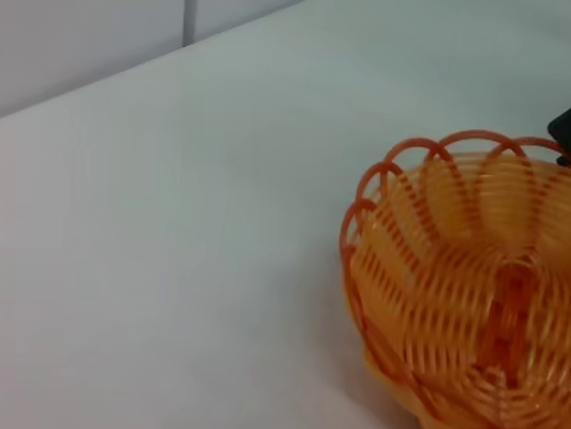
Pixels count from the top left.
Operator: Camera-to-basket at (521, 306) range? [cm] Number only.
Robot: 34.5
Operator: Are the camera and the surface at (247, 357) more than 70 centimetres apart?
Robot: no
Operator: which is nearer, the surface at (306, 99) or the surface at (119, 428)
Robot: surface at (119, 428)
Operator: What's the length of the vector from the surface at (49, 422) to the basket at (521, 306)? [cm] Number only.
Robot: 17.7
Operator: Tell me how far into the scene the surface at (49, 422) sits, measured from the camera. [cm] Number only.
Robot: 29.7
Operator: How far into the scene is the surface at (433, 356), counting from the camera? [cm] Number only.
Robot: 32.7
